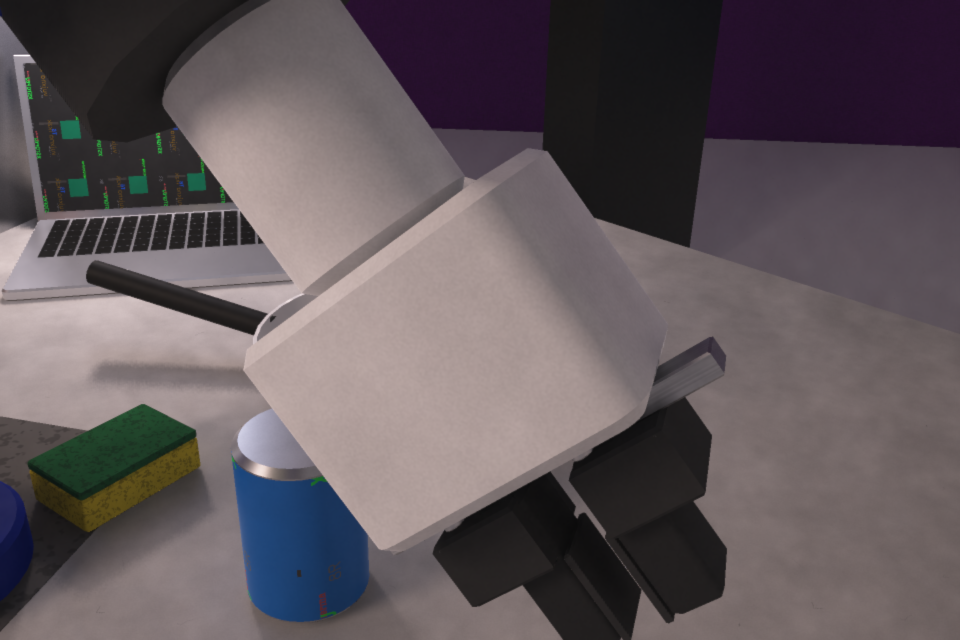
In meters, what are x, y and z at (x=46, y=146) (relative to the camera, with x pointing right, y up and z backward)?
(-0.497, 0.199, -1.061)

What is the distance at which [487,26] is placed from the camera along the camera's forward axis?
12.081ft

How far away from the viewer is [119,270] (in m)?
0.814

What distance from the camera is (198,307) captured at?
0.800 meters

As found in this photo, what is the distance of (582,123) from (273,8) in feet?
6.192

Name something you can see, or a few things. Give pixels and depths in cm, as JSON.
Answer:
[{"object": "sponge", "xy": [114, 466], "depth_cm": 61.9}]

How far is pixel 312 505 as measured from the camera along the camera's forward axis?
0.501m

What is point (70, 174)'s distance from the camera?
1074 mm

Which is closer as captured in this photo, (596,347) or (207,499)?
(596,347)

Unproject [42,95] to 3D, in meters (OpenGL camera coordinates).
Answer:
(-0.495, 0.254, -1.047)

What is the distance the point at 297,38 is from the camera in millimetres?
181

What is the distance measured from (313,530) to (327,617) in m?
0.066

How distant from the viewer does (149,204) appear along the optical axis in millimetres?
1102

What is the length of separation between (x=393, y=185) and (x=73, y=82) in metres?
0.064

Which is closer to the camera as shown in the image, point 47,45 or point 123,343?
point 47,45

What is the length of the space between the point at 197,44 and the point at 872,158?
3.846m

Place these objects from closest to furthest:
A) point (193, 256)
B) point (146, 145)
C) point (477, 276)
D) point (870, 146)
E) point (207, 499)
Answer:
1. point (477, 276)
2. point (207, 499)
3. point (193, 256)
4. point (146, 145)
5. point (870, 146)

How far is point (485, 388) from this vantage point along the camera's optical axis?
0.179 m
